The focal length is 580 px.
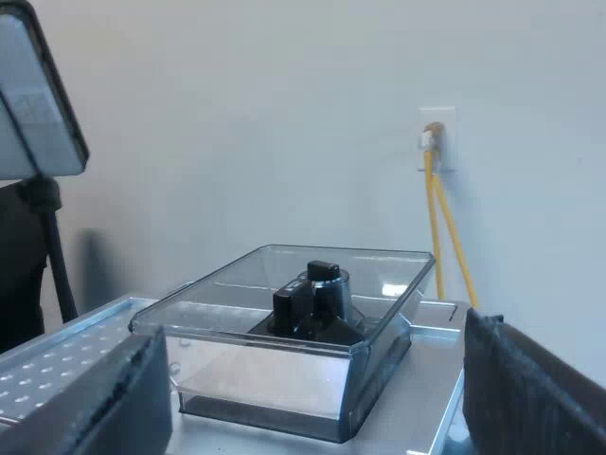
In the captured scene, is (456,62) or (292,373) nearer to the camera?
(292,373)

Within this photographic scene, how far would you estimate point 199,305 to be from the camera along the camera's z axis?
1.209ft

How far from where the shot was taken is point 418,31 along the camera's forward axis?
1086 mm

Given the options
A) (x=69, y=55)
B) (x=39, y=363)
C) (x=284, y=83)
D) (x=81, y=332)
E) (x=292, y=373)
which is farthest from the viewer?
(x=69, y=55)

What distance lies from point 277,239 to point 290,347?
1042 millimetres

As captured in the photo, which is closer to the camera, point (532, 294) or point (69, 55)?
point (532, 294)

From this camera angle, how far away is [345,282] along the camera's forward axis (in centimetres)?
38.5

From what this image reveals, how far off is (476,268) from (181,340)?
3.007 ft

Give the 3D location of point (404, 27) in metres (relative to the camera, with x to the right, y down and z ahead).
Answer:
(0.175, -0.396, 1.093)

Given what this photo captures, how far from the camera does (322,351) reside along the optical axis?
0.28 meters

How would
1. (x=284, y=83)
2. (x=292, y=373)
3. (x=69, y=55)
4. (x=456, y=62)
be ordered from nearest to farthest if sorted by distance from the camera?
(x=292, y=373)
(x=456, y=62)
(x=284, y=83)
(x=69, y=55)

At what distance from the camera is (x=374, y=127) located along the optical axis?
1.16 metres

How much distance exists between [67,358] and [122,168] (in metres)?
1.12

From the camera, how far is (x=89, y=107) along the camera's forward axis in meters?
1.47

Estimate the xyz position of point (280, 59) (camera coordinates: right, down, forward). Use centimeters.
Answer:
(-6.3, -37.0, 120.3)

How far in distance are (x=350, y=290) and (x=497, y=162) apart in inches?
30.74

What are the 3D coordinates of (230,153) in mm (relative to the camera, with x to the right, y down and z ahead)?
(-184, -193, 1317)

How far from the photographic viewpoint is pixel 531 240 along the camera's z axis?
109.0cm

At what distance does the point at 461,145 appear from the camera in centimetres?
110.9

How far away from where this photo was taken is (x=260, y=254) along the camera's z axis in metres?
0.44

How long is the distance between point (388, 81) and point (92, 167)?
82.6 cm

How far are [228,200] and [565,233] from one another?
2.372 ft

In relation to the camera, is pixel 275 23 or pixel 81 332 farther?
pixel 275 23
